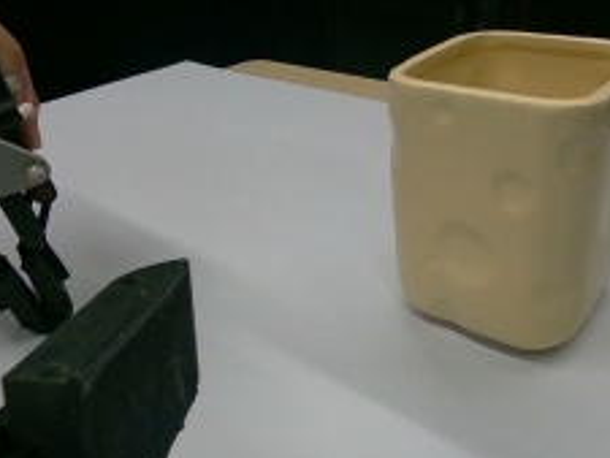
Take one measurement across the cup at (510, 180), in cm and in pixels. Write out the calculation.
Actual span ≈ 13.4 cm
Edges: (497, 343), (523, 33)
Span in pixels = sqrt((523 - 497)^2 + (343 - 33)^2) = 311 px
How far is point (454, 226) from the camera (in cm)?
22.6
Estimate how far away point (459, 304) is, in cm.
24.7
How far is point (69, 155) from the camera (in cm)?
46.6
